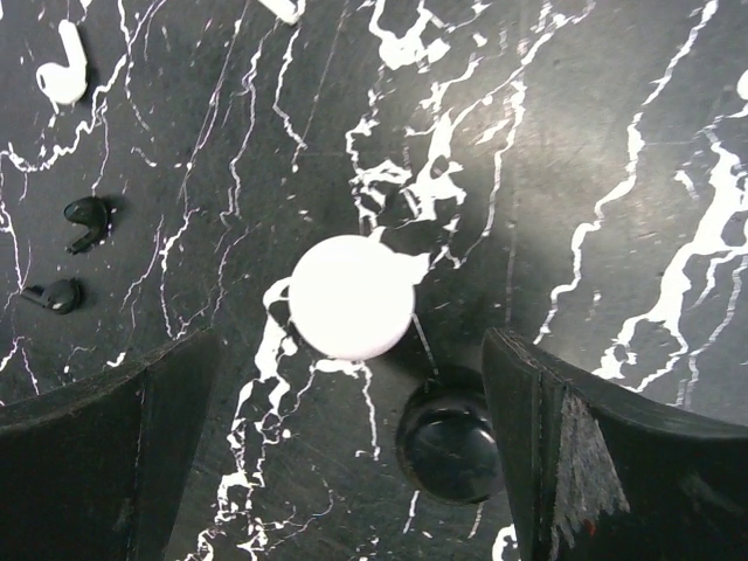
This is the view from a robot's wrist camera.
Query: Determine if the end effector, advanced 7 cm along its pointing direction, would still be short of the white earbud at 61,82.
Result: yes
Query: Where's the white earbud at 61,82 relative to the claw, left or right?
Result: left
